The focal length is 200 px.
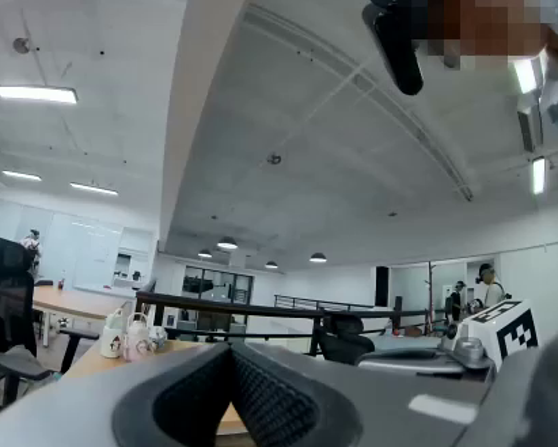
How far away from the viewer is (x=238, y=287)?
21.332ft

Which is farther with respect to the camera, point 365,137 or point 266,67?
point 365,137

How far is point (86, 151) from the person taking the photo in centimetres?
323.5

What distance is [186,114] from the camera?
1.174m

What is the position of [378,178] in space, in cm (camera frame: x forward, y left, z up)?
(408.0, -200.2, 90.0)

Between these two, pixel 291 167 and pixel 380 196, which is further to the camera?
pixel 380 196

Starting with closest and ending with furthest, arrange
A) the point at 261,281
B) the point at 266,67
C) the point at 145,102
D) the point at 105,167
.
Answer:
the point at 266,67 < the point at 145,102 < the point at 105,167 < the point at 261,281

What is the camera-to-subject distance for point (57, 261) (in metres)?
3.085

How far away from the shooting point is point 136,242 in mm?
4888

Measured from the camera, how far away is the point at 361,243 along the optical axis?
615.4cm

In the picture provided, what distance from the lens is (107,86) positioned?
206.3cm

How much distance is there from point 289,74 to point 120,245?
222.01 inches

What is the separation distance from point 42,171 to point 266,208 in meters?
6.396

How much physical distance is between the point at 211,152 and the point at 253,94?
1.414m

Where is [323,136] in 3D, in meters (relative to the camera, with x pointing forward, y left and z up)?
(3.178, -0.733, 1.356)

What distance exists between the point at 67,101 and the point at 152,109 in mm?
1488

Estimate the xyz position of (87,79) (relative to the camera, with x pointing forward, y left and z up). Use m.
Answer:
(1.824, 2.615, 2.268)

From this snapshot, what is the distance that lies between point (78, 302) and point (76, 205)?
4.627 meters

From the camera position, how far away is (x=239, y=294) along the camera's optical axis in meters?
6.450

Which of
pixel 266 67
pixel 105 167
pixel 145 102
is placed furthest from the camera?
pixel 105 167

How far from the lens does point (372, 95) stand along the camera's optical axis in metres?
2.336

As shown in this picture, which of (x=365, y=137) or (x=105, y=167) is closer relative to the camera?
(x=365, y=137)

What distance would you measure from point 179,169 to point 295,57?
1.769 m
